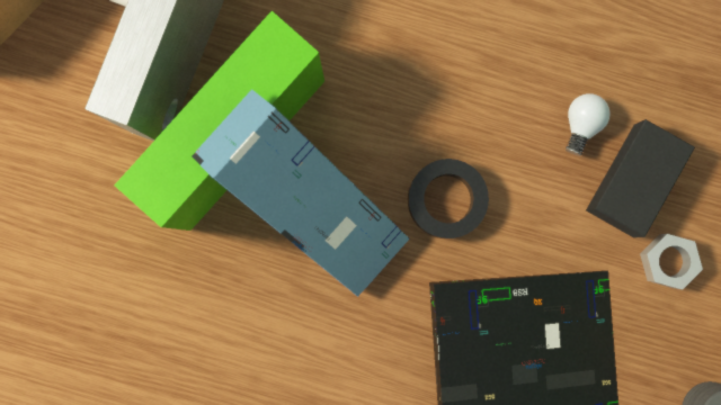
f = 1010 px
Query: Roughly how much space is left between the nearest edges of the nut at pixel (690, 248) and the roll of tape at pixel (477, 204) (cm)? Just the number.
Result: 10.7
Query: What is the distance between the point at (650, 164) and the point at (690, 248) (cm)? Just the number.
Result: 6.1
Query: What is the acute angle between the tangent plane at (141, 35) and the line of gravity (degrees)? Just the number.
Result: 90
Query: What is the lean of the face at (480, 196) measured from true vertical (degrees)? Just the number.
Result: 90
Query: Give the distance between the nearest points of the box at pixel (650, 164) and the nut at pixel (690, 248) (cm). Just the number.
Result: 1.1
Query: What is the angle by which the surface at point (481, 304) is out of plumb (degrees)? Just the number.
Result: 70
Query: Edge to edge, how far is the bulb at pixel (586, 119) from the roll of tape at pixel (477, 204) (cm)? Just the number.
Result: 5.7
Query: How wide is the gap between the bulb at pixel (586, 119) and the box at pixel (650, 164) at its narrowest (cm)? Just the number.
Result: 1.8
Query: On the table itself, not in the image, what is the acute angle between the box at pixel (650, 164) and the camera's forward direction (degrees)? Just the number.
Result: 31
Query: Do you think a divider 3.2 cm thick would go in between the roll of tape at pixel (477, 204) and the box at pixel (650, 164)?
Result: yep
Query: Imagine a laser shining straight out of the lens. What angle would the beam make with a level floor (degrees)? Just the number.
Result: 87
